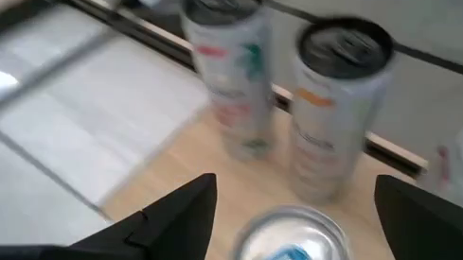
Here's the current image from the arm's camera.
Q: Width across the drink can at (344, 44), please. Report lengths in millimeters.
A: About 49 millimeters.
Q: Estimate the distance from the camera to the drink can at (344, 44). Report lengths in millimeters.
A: Around 168 millimeters.
